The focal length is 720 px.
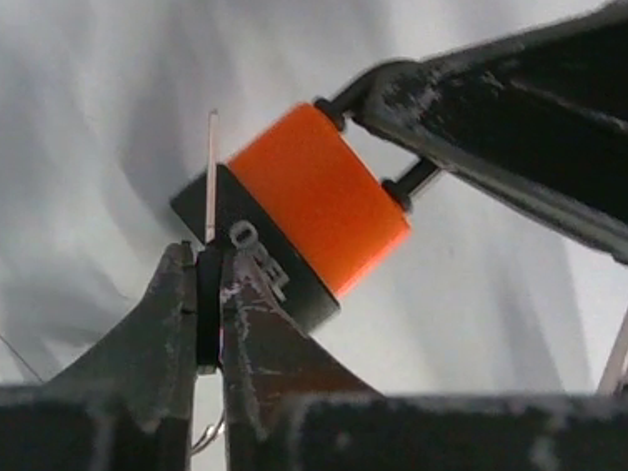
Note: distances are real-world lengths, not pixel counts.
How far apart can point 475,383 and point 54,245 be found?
211 millimetres

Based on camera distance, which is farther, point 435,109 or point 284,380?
point 435,109

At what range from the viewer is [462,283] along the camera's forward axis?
0.30 meters

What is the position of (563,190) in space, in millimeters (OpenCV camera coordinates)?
(57, -11, 174)

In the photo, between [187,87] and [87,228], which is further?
[187,87]

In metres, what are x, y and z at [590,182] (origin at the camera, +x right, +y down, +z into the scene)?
(0.063, -0.013, 0.174)

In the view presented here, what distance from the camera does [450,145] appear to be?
17.1 cm

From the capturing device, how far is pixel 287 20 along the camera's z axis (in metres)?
0.21

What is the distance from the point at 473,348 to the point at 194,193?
0.579 feet

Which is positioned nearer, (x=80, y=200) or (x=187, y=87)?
(x=80, y=200)

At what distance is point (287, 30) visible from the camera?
206mm

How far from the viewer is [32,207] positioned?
0.474ft

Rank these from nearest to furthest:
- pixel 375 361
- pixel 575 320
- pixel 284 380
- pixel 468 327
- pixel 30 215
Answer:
1. pixel 284 380
2. pixel 30 215
3. pixel 375 361
4. pixel 468 327
5. pixel 575 320

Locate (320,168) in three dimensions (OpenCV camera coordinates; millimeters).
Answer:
(1, -16, 167)

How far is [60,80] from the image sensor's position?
148 mm

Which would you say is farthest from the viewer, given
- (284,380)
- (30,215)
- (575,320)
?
(575,320)

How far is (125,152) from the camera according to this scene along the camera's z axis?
6.40 inches

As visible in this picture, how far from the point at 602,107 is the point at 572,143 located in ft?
0.04

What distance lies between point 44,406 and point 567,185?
158 mm

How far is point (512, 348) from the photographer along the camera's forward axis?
1.119 ft

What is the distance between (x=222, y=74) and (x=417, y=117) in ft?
0.17

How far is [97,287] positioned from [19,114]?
4.3cm

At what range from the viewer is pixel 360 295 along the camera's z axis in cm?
24.3
